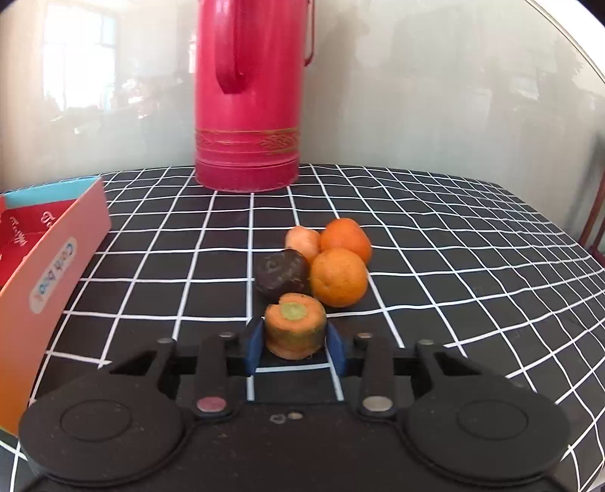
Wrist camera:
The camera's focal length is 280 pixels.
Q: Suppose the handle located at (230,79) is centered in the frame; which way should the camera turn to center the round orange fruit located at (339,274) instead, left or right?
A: right
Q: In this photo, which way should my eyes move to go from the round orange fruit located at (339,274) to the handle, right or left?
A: left
